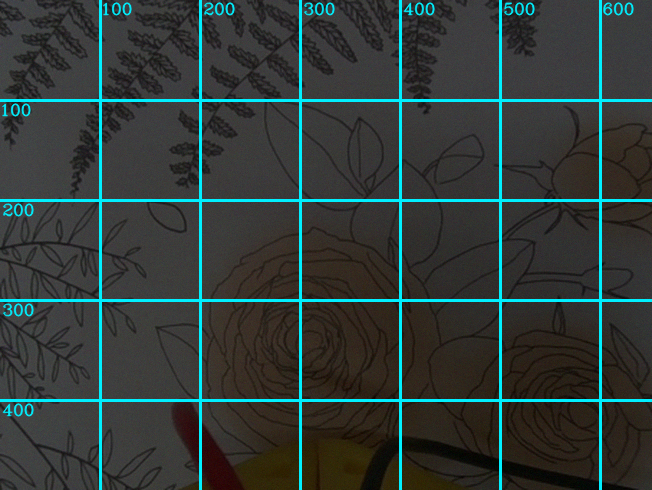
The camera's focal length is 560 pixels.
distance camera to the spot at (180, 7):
10.8cm.
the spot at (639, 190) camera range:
9.2cm.
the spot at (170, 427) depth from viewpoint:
9.9cm.
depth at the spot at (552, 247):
9.3cm.
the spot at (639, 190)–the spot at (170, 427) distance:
8.9cm.
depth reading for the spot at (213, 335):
10.0cm.
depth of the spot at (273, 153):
10.2cm.
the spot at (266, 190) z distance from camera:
10.1cm.
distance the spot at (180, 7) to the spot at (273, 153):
3.5cm.
